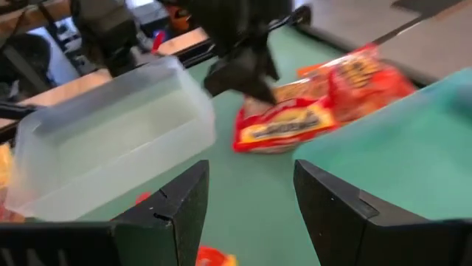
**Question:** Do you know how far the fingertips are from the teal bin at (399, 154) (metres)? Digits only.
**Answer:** 0.262

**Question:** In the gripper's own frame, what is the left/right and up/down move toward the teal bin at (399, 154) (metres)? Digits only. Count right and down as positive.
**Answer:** [0.189, 0.069]

